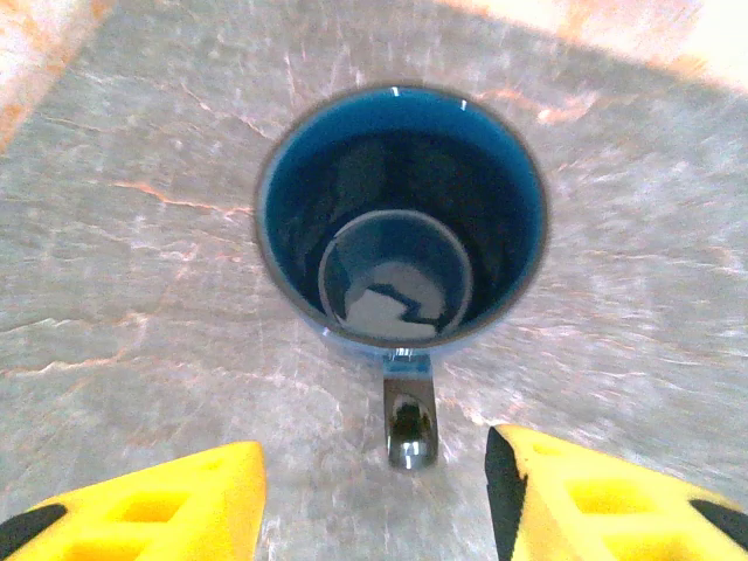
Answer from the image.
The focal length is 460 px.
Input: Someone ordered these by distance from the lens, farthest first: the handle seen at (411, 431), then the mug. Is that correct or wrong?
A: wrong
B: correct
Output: A
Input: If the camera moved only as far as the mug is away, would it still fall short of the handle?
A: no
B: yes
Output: A
